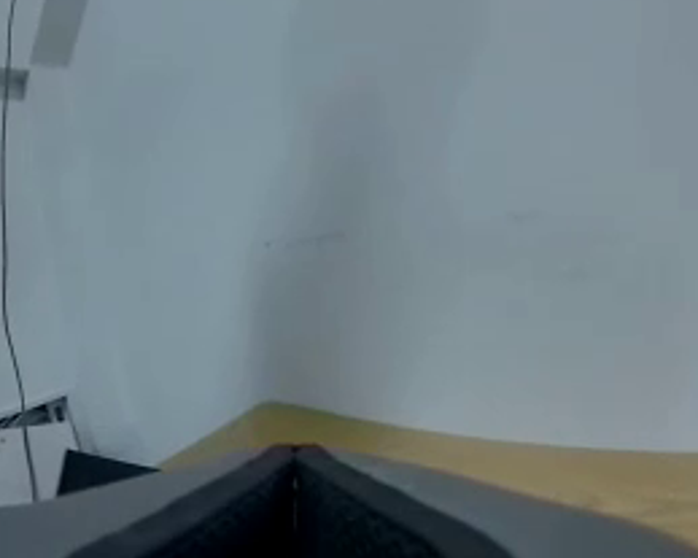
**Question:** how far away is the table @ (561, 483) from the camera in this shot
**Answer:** From the lens, the table @ (561, 483) is about 0.350 m away.

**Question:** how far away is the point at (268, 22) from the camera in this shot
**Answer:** From the lens, the point at (268, 22) is about 0.480 m away.

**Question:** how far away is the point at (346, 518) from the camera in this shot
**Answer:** From the lens, the point at (346, 518) is about 0.085 m away.

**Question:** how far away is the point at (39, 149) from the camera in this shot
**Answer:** From the lens, the point at (39, 149) is about 0.786 m away.

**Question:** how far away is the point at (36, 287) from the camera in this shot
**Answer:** From the lens, the point at (36, 287) is about 0.803 m away.

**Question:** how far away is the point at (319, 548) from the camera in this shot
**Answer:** From the lens, the point at (319, 548) is about 0.094 m away.

